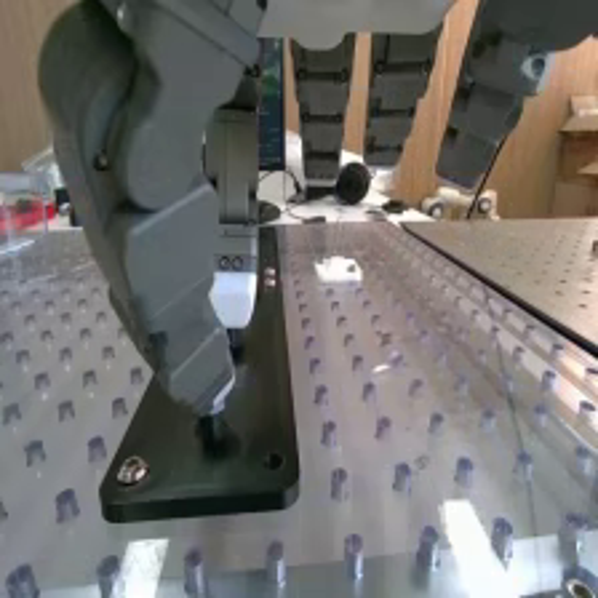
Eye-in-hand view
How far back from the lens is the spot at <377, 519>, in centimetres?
Around 12.5 centimetres
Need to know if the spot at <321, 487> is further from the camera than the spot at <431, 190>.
No
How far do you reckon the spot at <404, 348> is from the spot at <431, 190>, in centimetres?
Around 280.9 centimetres
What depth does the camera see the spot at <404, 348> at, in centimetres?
Around 22.4 centimetres
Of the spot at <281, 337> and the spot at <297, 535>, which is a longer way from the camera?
The spot at <281, 337>
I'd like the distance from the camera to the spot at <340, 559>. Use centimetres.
Around 11.3 centimetres
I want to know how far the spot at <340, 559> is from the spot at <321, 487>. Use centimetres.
Around 2.5 centimetres
